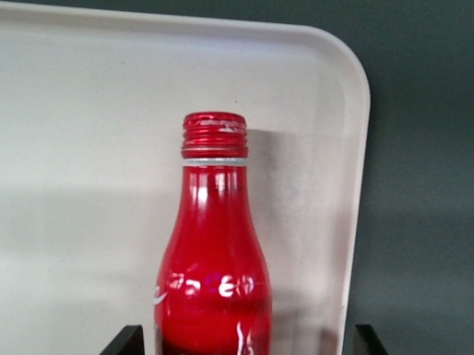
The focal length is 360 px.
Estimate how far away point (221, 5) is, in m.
0.18
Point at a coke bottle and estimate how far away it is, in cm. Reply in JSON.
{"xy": [212, 292], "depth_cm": 13.6}
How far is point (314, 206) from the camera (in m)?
0.19
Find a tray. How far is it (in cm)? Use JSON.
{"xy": [78, 126], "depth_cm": 18.6}
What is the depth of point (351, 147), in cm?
18.3
